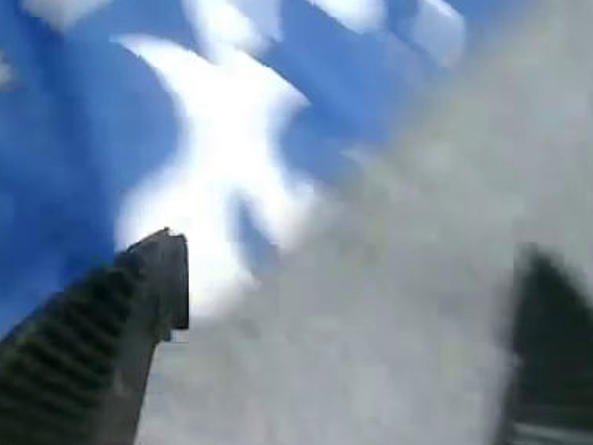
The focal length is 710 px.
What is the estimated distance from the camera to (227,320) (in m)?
0.221

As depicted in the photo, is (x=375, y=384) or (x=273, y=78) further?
(x=375, y=384)

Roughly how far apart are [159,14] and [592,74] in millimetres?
111

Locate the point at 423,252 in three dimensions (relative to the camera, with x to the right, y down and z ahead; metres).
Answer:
(0.037, 0.008, 0.212)

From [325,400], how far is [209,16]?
0.435ft

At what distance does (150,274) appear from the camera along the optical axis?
4.69 inches

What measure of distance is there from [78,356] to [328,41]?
10.7 cm

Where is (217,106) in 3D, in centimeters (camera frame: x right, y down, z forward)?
(-2.0, -3.0, 18.2)

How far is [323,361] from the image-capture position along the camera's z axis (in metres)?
0.232

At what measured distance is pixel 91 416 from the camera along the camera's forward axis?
9.0 centimetres

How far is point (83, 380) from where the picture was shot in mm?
95

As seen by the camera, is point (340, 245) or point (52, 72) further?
point (340, 245)

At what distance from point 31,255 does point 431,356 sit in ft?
0.415

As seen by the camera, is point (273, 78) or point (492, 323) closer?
point (273, 78)

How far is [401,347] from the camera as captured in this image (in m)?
0.230

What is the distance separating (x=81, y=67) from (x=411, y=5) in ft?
0.273

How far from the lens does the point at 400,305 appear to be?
0.727 ft

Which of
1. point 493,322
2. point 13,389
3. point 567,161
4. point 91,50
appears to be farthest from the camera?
point 493,322

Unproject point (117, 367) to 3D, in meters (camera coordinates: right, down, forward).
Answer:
(-0.025, 0.020, 0.100)

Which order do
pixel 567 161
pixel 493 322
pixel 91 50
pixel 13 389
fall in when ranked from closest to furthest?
pixel 13 389
pixel 91 50
pixel 567 161
pixel 493 322

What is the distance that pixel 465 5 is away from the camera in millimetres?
175

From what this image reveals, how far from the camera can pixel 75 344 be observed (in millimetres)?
101

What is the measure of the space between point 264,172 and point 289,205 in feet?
0.043
